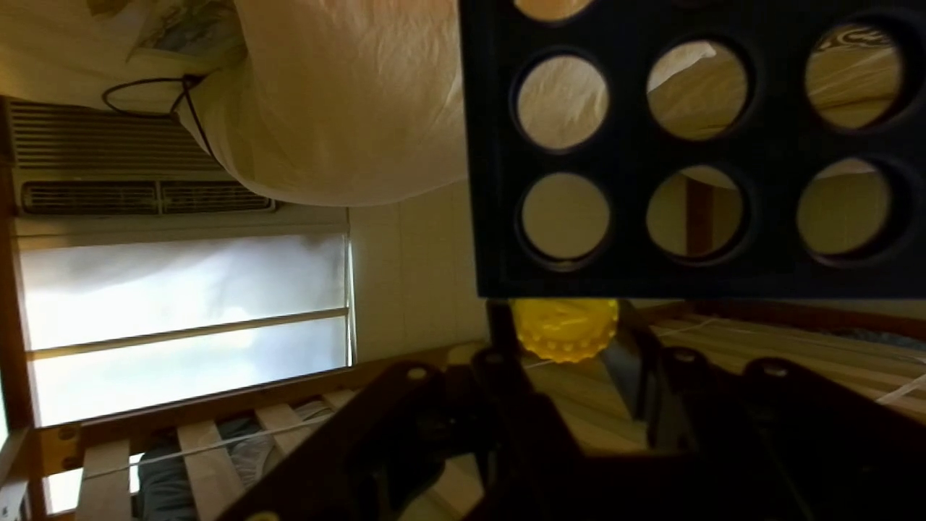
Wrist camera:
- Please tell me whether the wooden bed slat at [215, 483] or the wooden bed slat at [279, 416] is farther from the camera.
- the wooden bed slat at [279, 416]
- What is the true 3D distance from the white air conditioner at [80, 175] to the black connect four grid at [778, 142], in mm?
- 1170 mm
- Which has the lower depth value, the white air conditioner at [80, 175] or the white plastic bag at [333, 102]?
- the white plastic bag
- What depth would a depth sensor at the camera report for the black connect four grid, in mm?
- 129 mm
